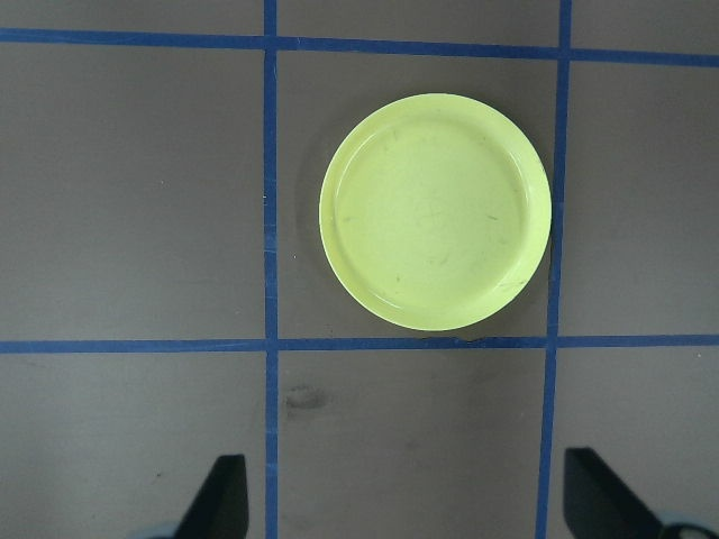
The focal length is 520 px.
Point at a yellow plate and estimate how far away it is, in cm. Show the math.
Pixel: (435, 207)
Endpoints: (434, 94), (434, 329)
Span in pixels = 329 - 94 = 235 px
Actual span ≈ 18.7 cm
Depth = focal length · actual span / span in pixels = 520 · 18.7 / 235 = 41.4 cm
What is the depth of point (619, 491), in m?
0.120
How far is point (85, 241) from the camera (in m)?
0.407
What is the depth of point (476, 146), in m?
0.423
